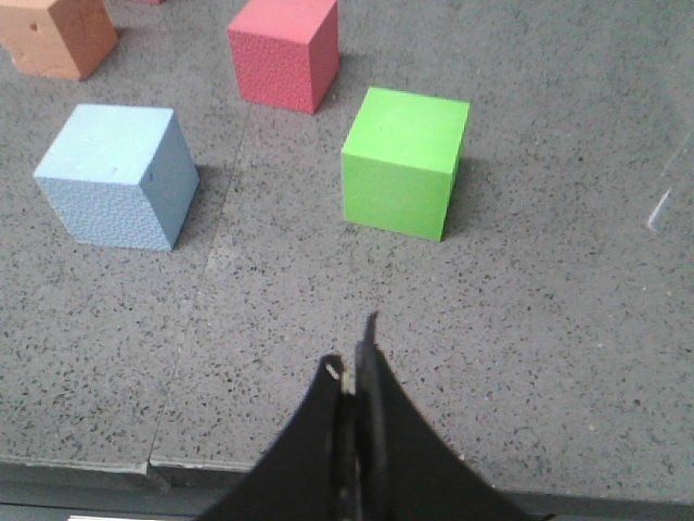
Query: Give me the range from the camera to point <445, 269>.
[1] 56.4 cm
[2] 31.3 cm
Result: 2
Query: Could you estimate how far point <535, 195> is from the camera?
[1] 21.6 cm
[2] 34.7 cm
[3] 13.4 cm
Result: 2
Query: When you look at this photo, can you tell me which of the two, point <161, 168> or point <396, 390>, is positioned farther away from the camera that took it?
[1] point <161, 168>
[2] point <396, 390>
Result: 1
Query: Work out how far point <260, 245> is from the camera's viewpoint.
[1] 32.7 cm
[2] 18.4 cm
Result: 1
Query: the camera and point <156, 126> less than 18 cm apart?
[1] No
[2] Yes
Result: 1
